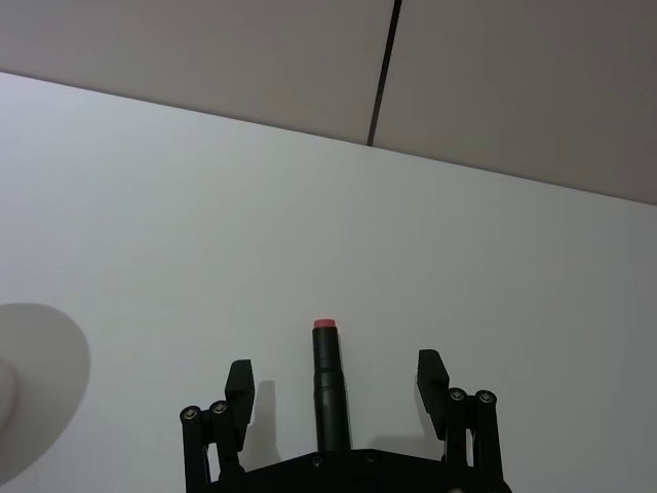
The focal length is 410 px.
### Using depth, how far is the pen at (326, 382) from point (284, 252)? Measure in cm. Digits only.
9.7

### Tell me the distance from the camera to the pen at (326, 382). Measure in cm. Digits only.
20.9

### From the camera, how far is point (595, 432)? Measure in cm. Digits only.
21.6

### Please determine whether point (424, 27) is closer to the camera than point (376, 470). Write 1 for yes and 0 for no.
0

